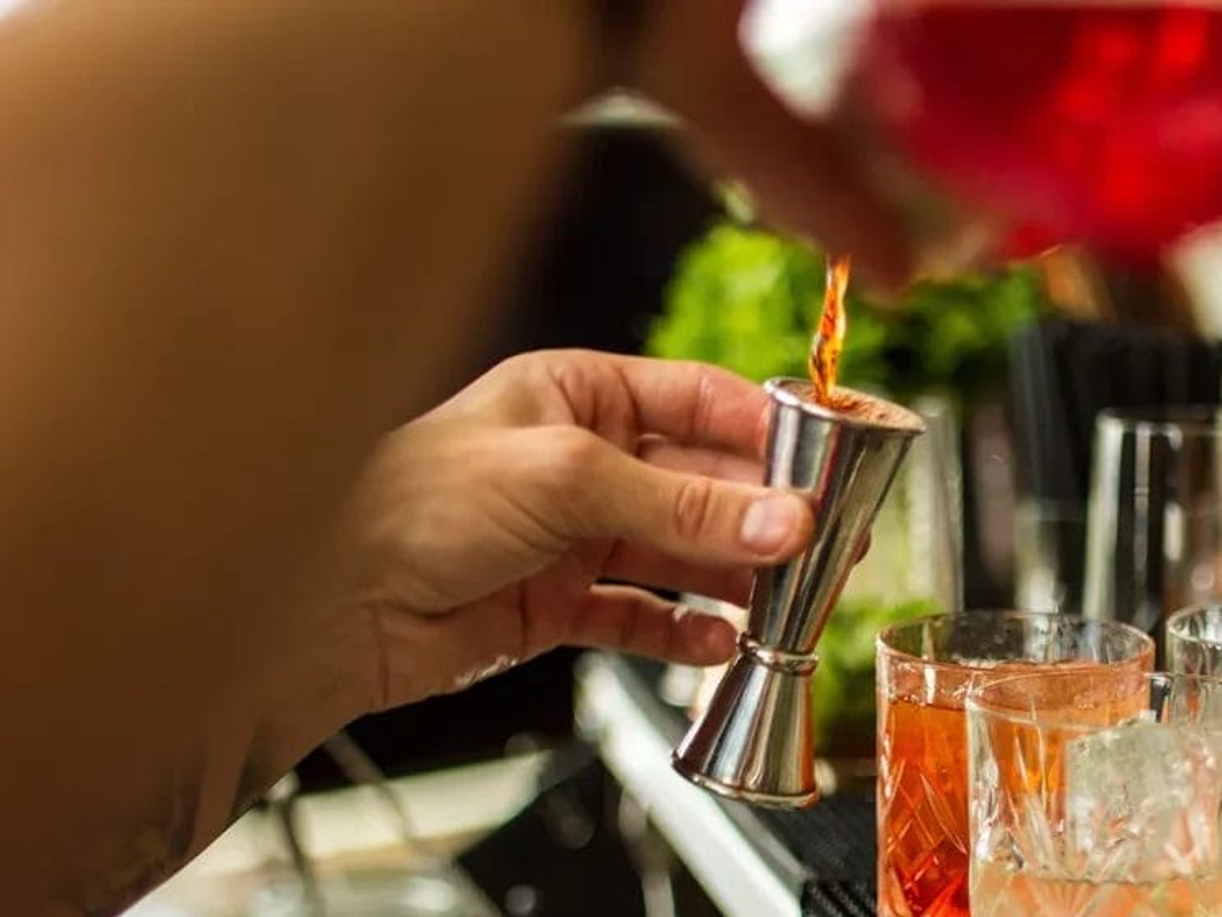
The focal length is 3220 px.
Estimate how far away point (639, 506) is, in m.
0.865
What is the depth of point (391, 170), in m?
0.573
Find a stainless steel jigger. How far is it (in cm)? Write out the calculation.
Location: (795, 594)
Edge pixels: (736, 796), (856, 396)
Size in pixels = sqrt((856 - 736)^2 + (796 - 396)^2) = 418 px
Real size ≈ 11.0 cm
Depth = focal length * real size / size in pixels = 3220 * 11.0 / 418 = 84.7 cm
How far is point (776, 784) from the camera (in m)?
0.856
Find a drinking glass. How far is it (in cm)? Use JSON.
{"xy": [1120, 868], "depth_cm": 78.9}
